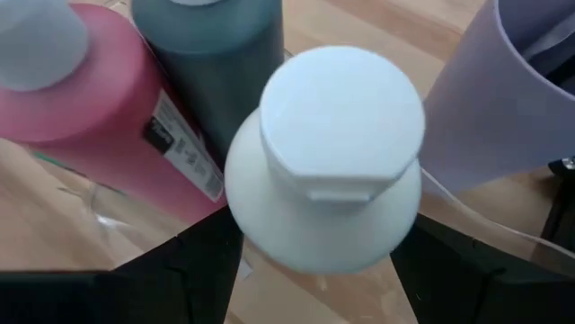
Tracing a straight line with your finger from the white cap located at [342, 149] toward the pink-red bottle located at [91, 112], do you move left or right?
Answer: left
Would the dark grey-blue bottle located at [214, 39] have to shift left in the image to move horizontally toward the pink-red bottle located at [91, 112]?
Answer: yes
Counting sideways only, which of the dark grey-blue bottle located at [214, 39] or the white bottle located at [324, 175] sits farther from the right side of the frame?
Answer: the dark grey-blue bottle
